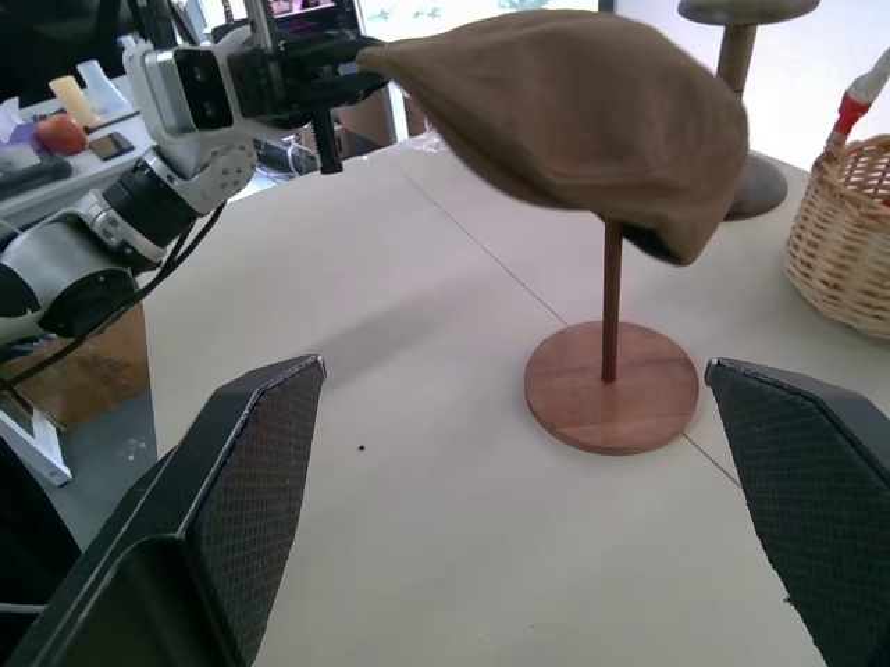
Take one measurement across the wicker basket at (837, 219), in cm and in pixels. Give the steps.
True size ≈ 14.8 cm
Edge pixels: (837, 134), (837, 320)
Size in the image = 320 − 134 = 186 px
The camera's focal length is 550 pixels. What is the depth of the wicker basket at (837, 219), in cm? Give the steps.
Depth = focal length × true size / size in the image = 550 × 14.8 / 186 = 43.8 cm
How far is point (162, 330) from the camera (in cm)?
58.9
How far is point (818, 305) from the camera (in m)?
0.461
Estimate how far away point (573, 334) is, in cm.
48.3
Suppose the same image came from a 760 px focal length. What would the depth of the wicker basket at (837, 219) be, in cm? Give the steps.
Depth = focal length × true size / size in the image = 760 × 14.8 / 186 = 60.5 cm
